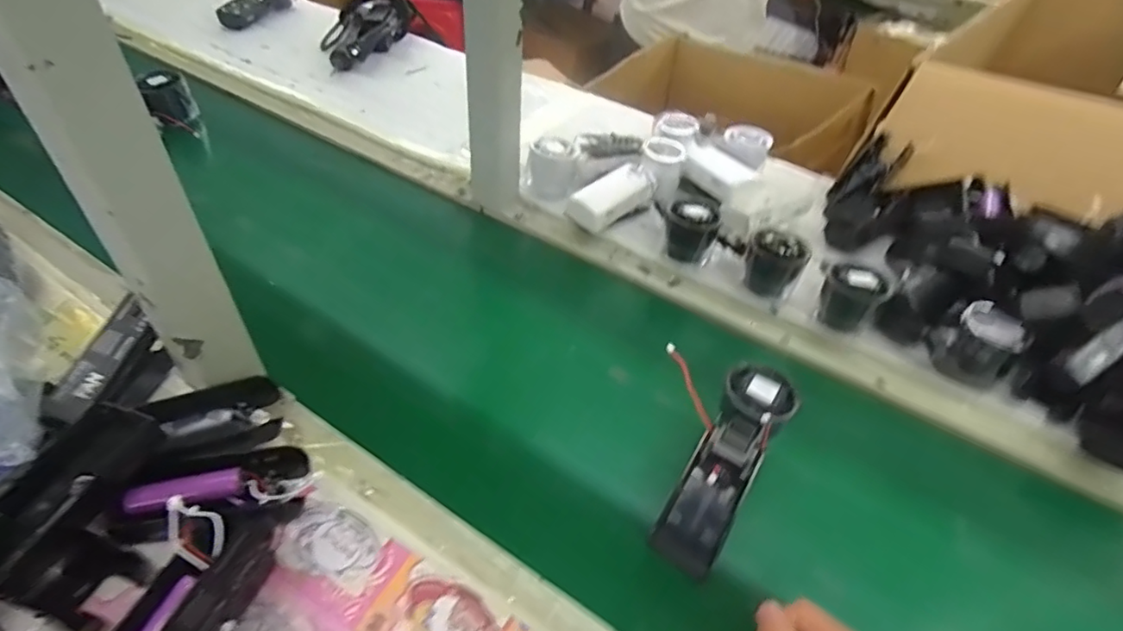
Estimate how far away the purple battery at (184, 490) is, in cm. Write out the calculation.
Edges: (120, 504), (243, 480)
Physical size ≈ 7.9 cm
Size in the image = √((243 − 120)² + (504 − 480)²) = 125 px
Focal length ≈ 570 px
Depth = focal length × physical size ÷ size in the image = 570 × 7.9 ÷ 125 = 36.0 cm
